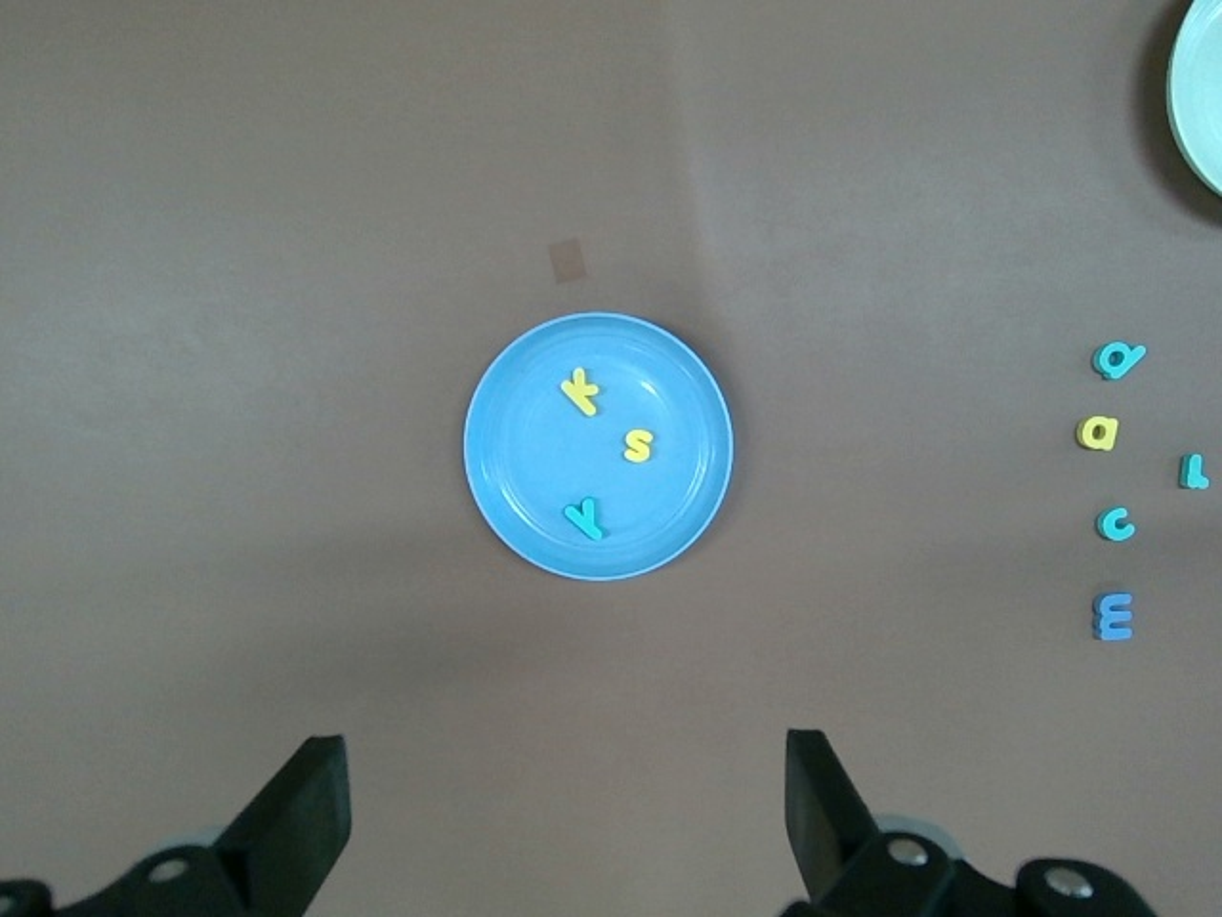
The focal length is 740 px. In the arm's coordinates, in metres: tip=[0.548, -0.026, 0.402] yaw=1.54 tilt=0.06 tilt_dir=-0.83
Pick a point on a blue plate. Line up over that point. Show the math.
Blue plate: pixel (600, 486)
Where the gripper would land: (625, 481)
Gap right in the picture: about -0.020 m
Gap up in the picture: about -0.004 m
Picture right, in the arm's axes = (cos(yaw), sin(yaw)) = (cos(1.54), sin(1.54)) = (0.031, 1.000)
Picture up, in the arm's axes = (-sin(yaw), cos(yaw)) = (-1.000, 0.031)
Move = gap right * picture right + gap up * picture up = -0.020 * (0.031, 1.000) + (-0.004) * (-1.000, 0.031) = (0.003, -0.020) m
Target = tip + move = (0.548, -0.026) + (0.003, -0.020) = (0.551, -0.046) m
Length of the move = sqrt(0.003^2 + (-0.020)^2) = 0.02022 m
Lined up to begin with (within 0.02 m)? 0.02022 >= 0.02, so no
